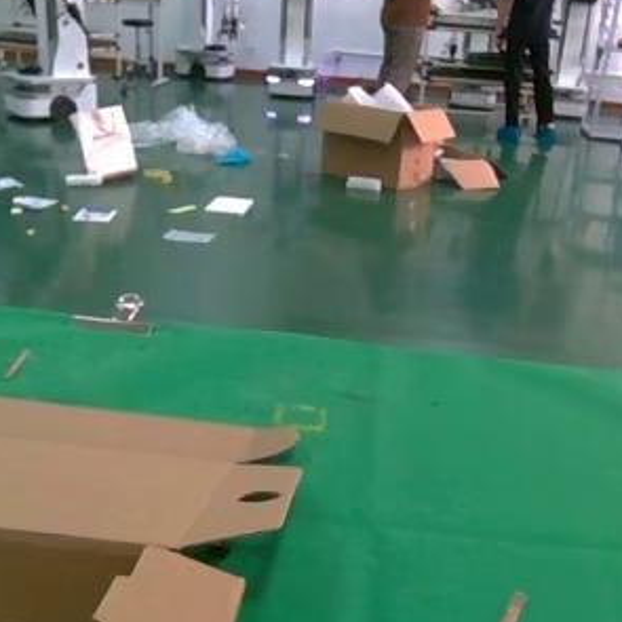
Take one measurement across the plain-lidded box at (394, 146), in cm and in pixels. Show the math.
Physical size ≈ 60.2 cm
Opposite edges: (323, 142), (437, 150)
Size in pixels = √((437 − 323)² + (150 − 142)²) = 114 px
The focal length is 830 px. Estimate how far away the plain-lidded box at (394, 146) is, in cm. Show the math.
Distance = focal length × physical size / size in pixels = 830 × 60.2 / 114 = 438.3 cm
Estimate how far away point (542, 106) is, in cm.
519.2
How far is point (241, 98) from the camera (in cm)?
603.3
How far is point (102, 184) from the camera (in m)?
4.062
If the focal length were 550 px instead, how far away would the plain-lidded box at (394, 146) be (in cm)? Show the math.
Distance = focal length × physical size / size in pixels = 550 × 60.2 / 114 = 290.4 cm
